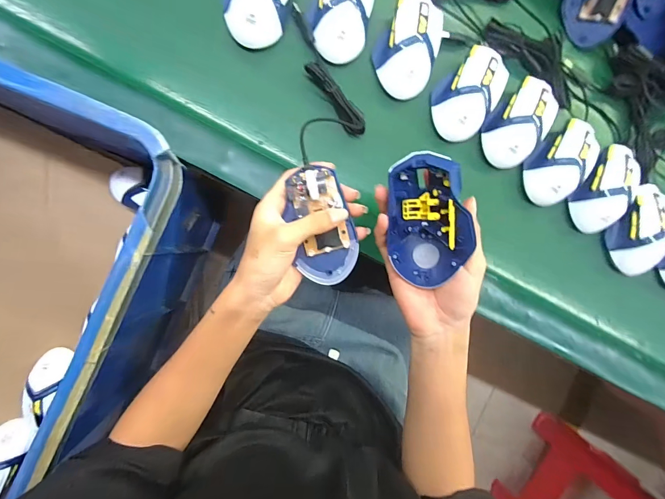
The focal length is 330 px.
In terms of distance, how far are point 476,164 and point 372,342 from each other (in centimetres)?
29.6

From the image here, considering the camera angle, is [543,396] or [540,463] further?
[543,396]

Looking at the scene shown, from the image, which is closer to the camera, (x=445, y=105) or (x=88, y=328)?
(x=88, y=328)

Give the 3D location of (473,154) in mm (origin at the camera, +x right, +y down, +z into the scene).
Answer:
(192, -129, 449)

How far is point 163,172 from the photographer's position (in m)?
0.34

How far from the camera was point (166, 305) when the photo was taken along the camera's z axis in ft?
1.77

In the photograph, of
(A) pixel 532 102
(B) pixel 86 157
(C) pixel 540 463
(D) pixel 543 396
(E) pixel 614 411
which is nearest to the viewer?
(A) pixel 532 102

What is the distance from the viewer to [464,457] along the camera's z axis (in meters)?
0.36

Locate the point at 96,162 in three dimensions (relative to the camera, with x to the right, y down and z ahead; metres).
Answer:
(-0.382, -0.140, 0.536)

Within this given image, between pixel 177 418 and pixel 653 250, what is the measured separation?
1.999 feet

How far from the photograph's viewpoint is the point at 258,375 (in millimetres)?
430

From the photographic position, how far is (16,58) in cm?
35.8

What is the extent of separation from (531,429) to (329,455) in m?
1.25

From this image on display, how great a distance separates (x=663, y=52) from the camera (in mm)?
465

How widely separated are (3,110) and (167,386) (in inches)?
18.53

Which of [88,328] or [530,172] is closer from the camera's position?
[88,328]

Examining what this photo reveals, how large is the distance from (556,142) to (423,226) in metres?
0.25

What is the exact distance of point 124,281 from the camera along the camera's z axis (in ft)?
1.03

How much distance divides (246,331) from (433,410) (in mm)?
212

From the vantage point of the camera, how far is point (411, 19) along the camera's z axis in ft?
1.27

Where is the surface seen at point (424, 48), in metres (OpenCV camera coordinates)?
(0.107, -0.235, 0.387)

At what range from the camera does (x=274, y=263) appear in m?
0.29

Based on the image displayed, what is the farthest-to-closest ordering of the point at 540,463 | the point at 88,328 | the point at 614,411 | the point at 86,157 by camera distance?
1. the point at 540,463
2. the point at 614,411
3. the point at 86,157
4. the point at 88,328
